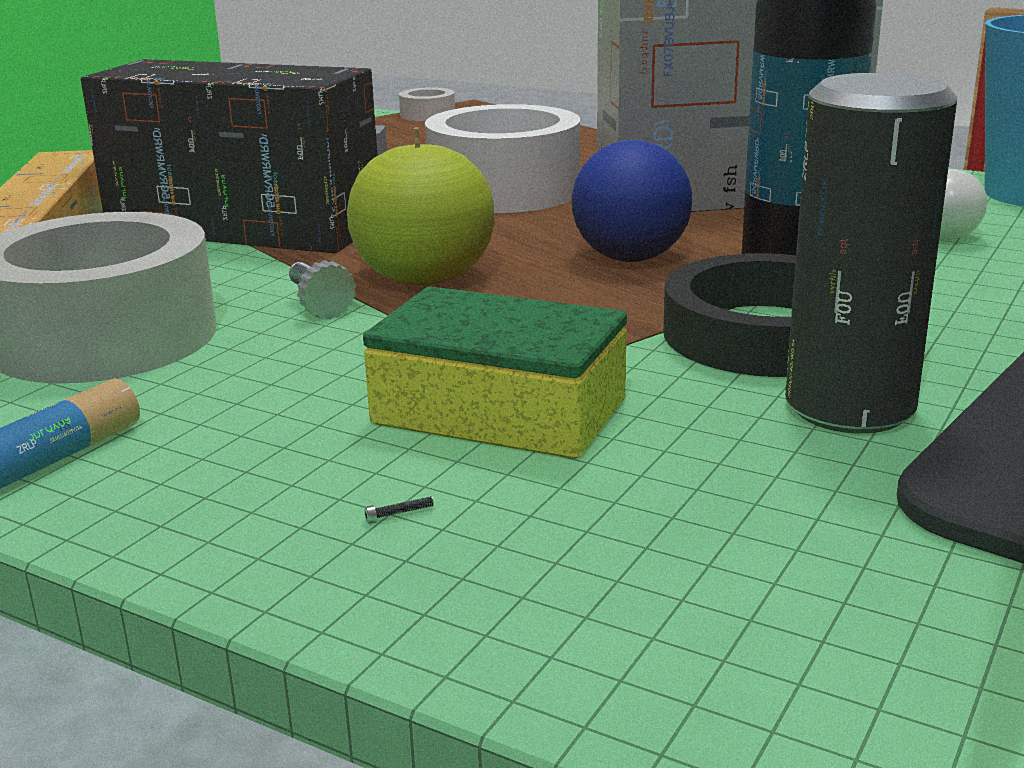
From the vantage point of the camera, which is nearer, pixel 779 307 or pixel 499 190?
pixel 779 307

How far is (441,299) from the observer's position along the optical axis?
0.516 metres

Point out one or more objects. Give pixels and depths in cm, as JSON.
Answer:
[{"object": "bolt", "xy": [396, 508], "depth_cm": 42.9}, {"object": "battery", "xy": [65, 429], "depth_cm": 46.8}]

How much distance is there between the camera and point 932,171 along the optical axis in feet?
1.439

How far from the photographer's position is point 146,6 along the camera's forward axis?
1.990 m

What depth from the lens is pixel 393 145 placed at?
0.946m

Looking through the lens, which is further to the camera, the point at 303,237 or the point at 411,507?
the point at 303,237

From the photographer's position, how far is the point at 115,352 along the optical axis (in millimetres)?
544

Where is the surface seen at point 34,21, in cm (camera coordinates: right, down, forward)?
(-71.7, -54.4, 181.0)

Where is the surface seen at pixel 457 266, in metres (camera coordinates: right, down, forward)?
(-0.028, -0.061, 0.629)

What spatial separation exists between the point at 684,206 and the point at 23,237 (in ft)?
1.107

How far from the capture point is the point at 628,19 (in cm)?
70.7

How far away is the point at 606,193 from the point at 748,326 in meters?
0.147

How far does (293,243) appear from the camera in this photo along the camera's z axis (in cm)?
70.9

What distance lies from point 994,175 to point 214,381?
0.514 metres

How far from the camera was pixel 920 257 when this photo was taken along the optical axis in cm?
45.2

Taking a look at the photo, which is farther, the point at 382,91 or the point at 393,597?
the point at 382,91

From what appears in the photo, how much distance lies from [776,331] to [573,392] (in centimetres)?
11.7
